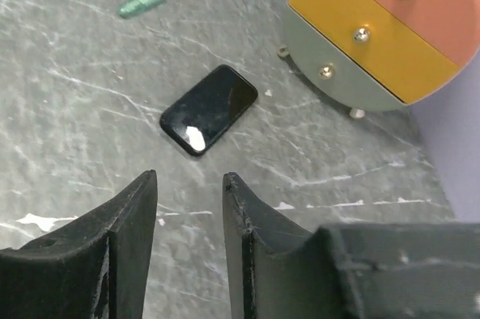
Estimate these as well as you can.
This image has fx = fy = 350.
### How much approach distance remains between the fingertips and the phone seen at <198, 118>? Use a full sentence.
Measured along the approach axis, the fingertips are short of the phone seen at <198, 118> by 0.243 m.

